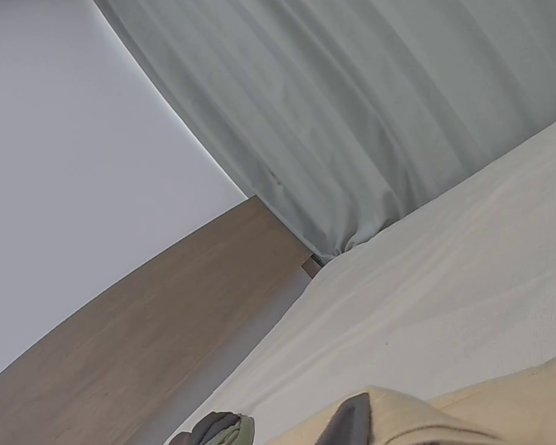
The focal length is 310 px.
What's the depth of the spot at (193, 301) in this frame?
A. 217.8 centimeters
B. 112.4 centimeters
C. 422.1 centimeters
B
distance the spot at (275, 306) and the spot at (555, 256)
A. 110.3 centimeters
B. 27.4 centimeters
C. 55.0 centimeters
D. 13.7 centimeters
A
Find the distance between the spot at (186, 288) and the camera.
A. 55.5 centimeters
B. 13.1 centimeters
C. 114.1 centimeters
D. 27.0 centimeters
C
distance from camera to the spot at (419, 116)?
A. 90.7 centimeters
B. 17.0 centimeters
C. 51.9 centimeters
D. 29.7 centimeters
A
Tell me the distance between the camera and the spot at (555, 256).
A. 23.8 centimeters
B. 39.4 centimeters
A
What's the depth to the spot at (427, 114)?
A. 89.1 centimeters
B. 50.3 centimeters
A
